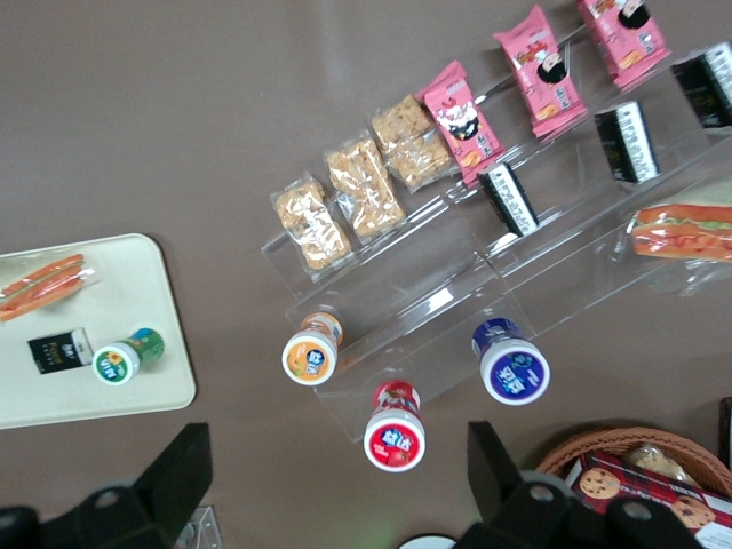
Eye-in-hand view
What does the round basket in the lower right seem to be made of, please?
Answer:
Woven wicker or rattan
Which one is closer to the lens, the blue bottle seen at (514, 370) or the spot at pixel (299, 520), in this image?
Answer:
The blue bottle seen at (514, 370) is nearer.
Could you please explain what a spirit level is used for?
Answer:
A spirit level is used to check whether a surface is perfectly horizontal or vertical.
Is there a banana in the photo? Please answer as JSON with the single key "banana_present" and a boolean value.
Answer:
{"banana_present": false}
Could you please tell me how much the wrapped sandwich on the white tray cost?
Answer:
I can't tell the sandwich's price from the photo.
